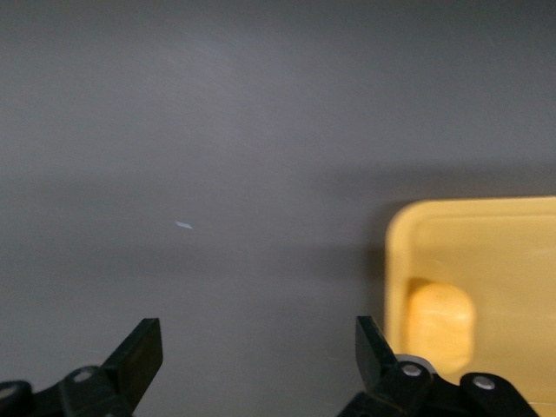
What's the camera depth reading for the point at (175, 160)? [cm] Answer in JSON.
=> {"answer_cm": 34.9}
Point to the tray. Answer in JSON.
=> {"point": [504, 252]}
